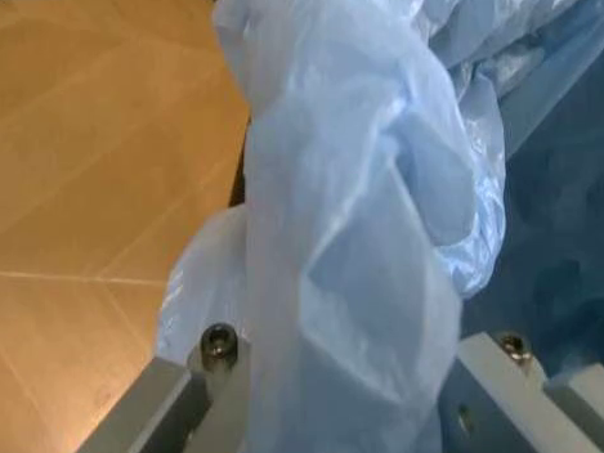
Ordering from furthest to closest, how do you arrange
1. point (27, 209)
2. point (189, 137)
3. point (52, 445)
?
point (189, 137) → point (27, 209) → point (52, 445)

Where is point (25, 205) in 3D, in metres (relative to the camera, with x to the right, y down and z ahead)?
(-0.437, -0.025, 0.658)

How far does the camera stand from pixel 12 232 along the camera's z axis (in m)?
0.638

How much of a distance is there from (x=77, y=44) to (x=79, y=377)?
47.7cm

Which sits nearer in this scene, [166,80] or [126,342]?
[126,342]

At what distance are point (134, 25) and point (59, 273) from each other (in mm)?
417

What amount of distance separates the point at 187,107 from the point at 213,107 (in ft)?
0.163

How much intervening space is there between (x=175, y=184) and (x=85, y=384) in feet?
0.917

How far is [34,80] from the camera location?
738 mm

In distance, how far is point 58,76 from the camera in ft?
2.474

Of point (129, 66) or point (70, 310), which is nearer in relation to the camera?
point (70, 310)

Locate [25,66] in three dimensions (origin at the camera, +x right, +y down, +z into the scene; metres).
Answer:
(-0.496, -0.215, 0.743)

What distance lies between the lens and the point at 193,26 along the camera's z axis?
2.904 ft

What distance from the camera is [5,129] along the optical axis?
69.2 cm

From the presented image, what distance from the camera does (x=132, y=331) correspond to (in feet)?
2.089

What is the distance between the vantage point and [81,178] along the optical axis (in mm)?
698

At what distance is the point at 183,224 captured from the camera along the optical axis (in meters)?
0.714
